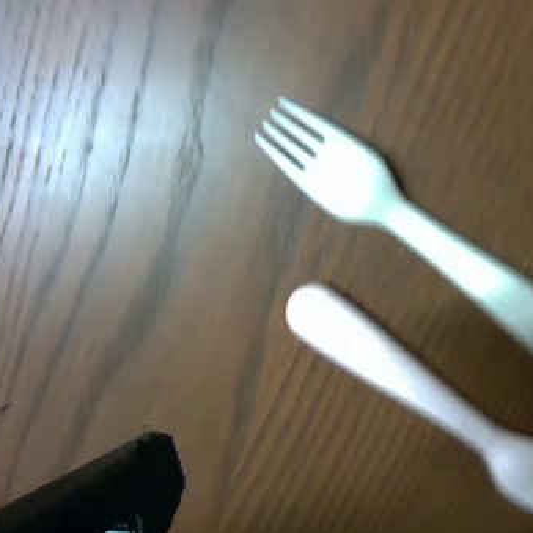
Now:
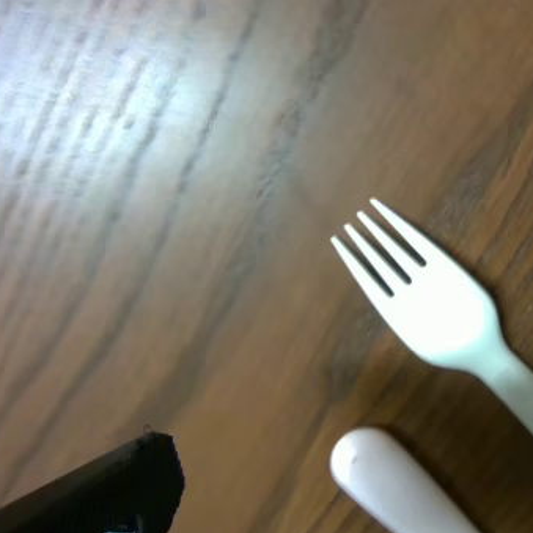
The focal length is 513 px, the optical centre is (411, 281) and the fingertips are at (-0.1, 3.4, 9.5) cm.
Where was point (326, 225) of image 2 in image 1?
[247, 126]
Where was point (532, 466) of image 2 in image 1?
[450, 299]
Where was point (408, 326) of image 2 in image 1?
[322, 192]
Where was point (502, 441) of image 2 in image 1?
[421, 281]
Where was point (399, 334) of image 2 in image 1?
[318, 200]
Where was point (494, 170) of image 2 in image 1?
[369, 64]
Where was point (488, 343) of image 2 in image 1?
[389, 197]
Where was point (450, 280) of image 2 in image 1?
[346, 150]
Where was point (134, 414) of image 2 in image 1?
[131, 302]
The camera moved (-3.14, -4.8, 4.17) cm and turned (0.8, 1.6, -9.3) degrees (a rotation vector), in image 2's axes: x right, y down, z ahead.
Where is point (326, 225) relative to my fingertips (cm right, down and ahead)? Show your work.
Match in image 1: (247, 126)
Lens distortion: small
Corrected for the turn = (247, 126) rotated by (-0.8, -1.6, 9.3) degrees = (259, 107)
Shift in y = 107 - 225 = -118 px
Pixels from centre = 107 - 281 = -174 px
Depth = (focal length × move down - pixels from centre × move ahead) / shift = (513 × (-4.8) - (-174) × 4.17) / (-118) = (-2462.4 - (-725.58)) / (-118) = -1736.82 / (-118) = 14.7 cm
Right of the camera = (x - centre x) × depth / focal length = (326 - 411) × 14.7 / 513 = -2.4 cm
Down from the camera = (y - centre y) × depth / focal length = (225 - 281) × 14.7 / 513 = -1.6 cm
Offset = (right, down, depth) - fingertips = (-2.4, -1.6, 14.7) - (-0.1, 3.4, 9.5) = (-2.3, -5.0, 5.2) cm
Would the fingertips close on that exact spot? no
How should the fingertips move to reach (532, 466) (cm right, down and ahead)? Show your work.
Match in image 1: (450, 299)
Lens distortion: small
Corrected for the turn = (450, 299) rotated by (-0.8, -1.6, 9.3) degrees = (432, 311)
Shift in y = 311 - 466 = -155 px
Pixels from centre = 311 - 281 = 30 px
Depth = (focal length × move down - pixels from centre × move ahead) / shift = (513 × (-4.8) - 30 × 4.17) / (-155) = (-2462.4 - 125.1) / (-155) = -2587.5 / (-155) = 16.7 cm
Right of the camera = (x - centre x) × depth / focal length = (532 - 411) × 16.7 / 513 = 3.9 cm
Down from the camera = (y - centre y) × depth / focal length = (466 - 281) × 16.7 / 513 = 6.0 cm
Offset = (right, down, depth) - fingertips = (3.9, 6.0, 16.7) - (-0.1, 3.4, 9.5) = (4.0, 2.6, 7.2) cm
Would the fingertips close on that exact spot? no
